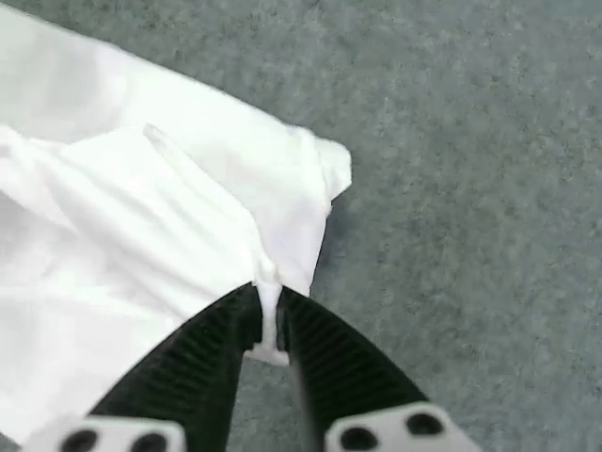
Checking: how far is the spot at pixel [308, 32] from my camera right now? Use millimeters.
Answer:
260 millimeters
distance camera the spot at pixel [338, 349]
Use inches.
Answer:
3.9 inches
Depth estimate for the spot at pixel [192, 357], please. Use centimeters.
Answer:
9.4 centimeters
